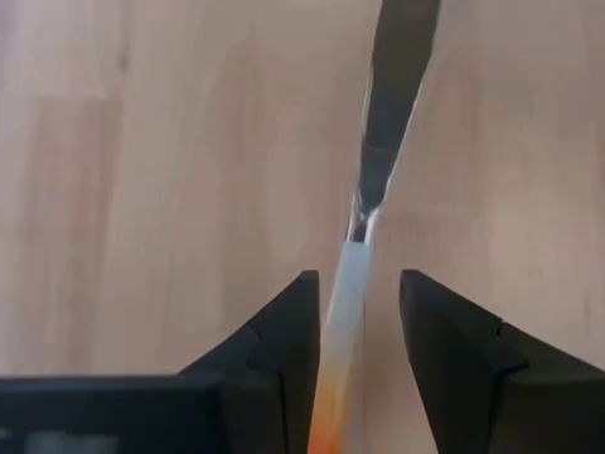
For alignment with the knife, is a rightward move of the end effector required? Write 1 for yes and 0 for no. 1
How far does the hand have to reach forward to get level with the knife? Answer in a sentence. In the gripper's forward direction, the gap from the tips to the knife measures 8.8 cm.
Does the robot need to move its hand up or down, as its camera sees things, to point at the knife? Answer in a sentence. In the gripper's camera frame, the direction toward the knife is up.
